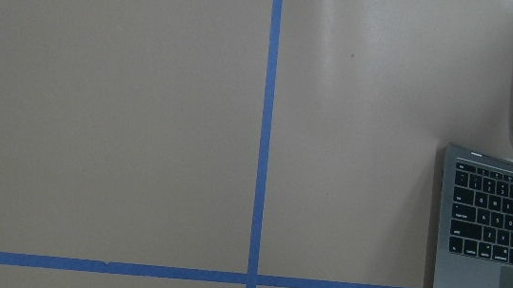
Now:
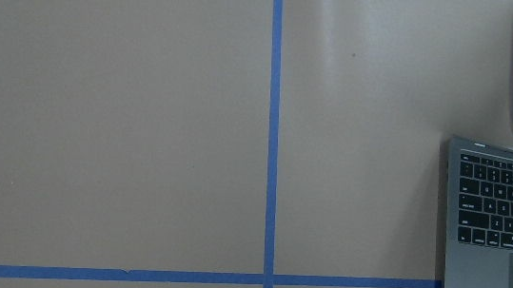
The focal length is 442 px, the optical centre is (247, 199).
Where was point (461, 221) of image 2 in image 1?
[453, 231]
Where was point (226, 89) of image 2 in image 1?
[220, 83]
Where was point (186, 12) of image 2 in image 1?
[183, 2]
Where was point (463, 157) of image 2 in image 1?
[458, 166]
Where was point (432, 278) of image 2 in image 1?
[420, 287]
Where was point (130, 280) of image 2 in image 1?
[110, 273]
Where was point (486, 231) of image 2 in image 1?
[478, 242]
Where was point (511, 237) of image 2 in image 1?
[503, 250]
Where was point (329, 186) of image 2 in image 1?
[320, 188]
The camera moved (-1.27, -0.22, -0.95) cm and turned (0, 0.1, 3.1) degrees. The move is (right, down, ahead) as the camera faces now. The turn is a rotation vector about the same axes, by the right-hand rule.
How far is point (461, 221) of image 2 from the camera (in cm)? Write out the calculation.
In image 1: (453, 231)
Lens distortion: small
Without the rotation = (453, 231) rotated by (0, -0.1, -3.1) degrees = (453, 220)
Shift in x = 453 − 461 = -8 px, too small to triangulate
Depth by eye ≈ 49.1 cm
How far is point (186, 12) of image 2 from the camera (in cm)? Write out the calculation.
In image 1: (183, 2)
Lens distortion: small
Without the rotation = (183, 2) rotated by (0, -0.1, -3.1) degrees = (172, 6)
Shift in x = 172 − 186 = -14 px
Pixels from centre = 172 − 247 = -75 px
Depth = (focal length × move right − pixels from centre × move ahead) / shift = (442 × (-1.27) − (-75) × (-0.95)) / (-14) = (-561.34 − 71.25) / (-14) = -632.59 / (-14) = 45.2 cm
